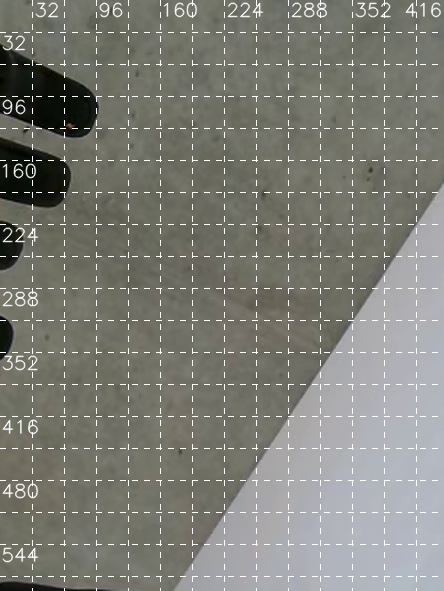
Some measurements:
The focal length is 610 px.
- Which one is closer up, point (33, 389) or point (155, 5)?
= point (155, 5)
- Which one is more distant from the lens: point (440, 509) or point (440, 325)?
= point (440, 325)
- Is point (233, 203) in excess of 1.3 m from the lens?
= no
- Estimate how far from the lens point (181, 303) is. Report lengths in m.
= 0.725
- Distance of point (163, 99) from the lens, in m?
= 0.652
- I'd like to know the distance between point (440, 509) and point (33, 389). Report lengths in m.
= 0.523
